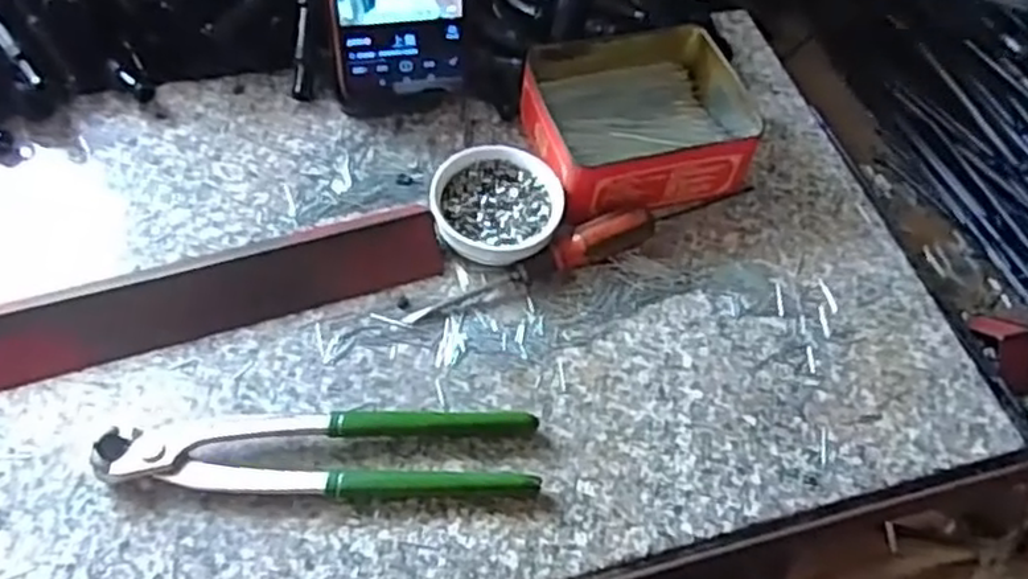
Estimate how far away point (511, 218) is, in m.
0.46
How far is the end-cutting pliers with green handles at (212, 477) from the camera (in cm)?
39.6
